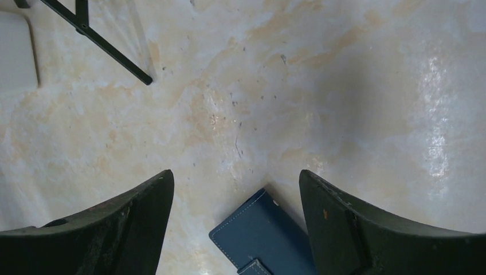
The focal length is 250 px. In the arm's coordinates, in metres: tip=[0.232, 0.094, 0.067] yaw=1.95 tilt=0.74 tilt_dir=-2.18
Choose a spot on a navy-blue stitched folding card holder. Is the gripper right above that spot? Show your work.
Navy-blue stitched folding card holder: pixel (260, 239)
Spot straight below the gripper: (268, 148)
Error right in the image ≈ 0.000 m
Error up in the image ≈ -0.074 m
Image right, in the arm's axes = (cos(yaw), sin(yaw)) = (cos(1.95), sin(1.95)) = (-0.370, 0.929)
Image up, in the arm's axes = (-sin(yaw), cos(yaw)) = (-0.929, -0.370)
Move = error right × image right + error up × image up = 0.000 × (-0.370, 0.929) + (-0.074) × (-0.929, -0.370) = (0.069, 0.027) m
Target = tip + move = (0.232, 0.094) + (0.069, 0.027) = (0.301, 0.121) m
Length of the move = √(0.069² + 0.027²) = 0.074 m
Lined up (within 0.02 m)? 0.074 ≥ 0.02, so no
